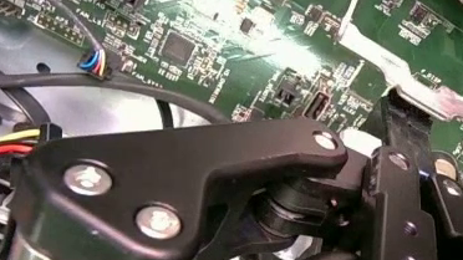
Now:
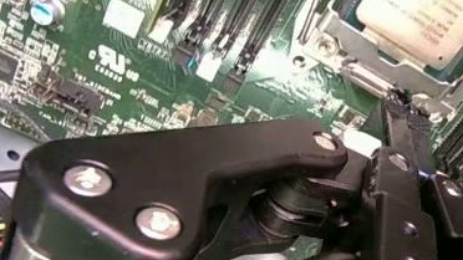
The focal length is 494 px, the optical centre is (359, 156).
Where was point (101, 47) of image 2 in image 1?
out of view
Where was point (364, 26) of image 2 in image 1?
out of view
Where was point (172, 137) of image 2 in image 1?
on the gripper
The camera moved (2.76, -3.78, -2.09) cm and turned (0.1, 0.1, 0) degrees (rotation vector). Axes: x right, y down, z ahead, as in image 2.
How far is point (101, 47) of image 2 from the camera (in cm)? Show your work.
In image 1: out of view, so can't triangulate
Estimated depth ≈ 19.6 cm
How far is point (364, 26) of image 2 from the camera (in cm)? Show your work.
In image 1: out of view, so can't triangulate
Estimated depth ≈ 18.7 cm
